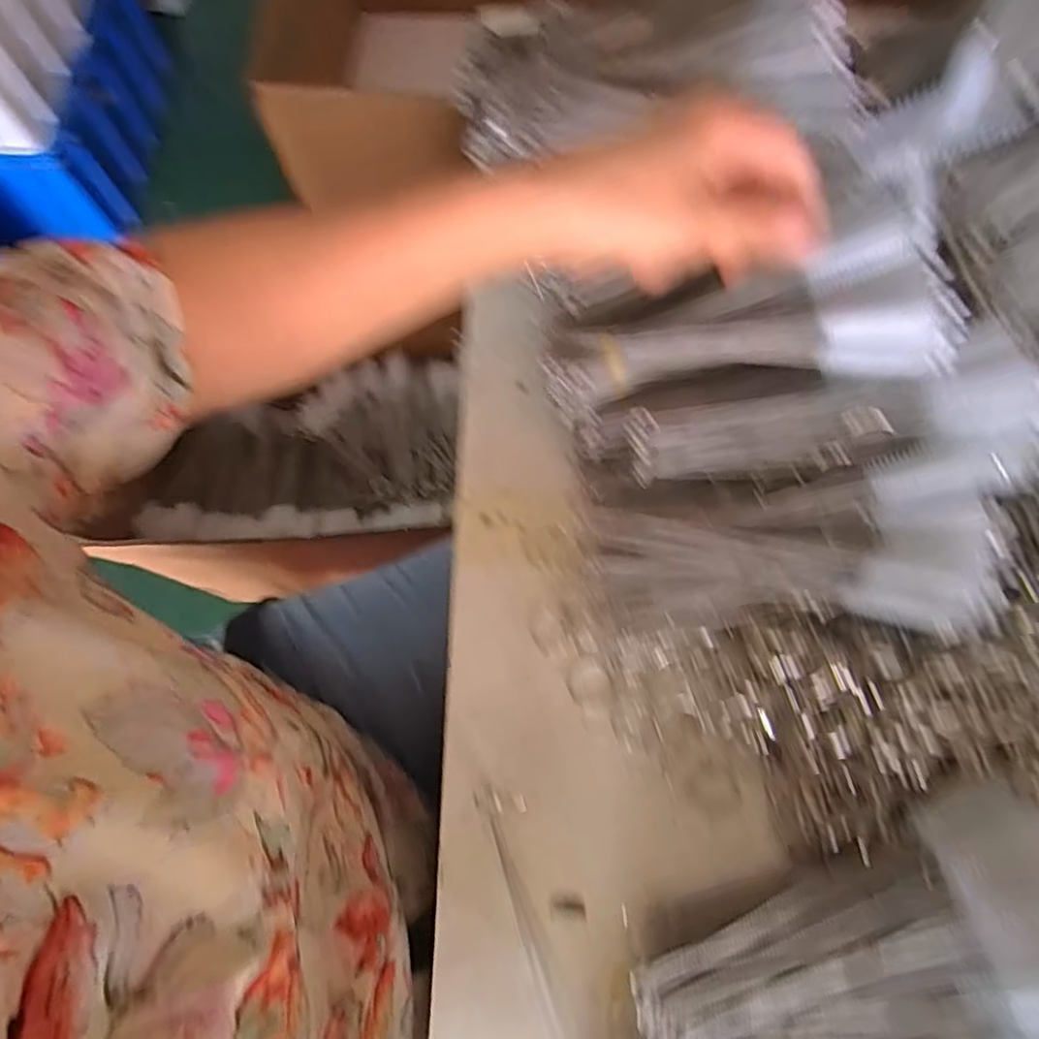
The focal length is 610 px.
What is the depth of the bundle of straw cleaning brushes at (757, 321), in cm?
33.1
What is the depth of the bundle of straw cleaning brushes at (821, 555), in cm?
32.1
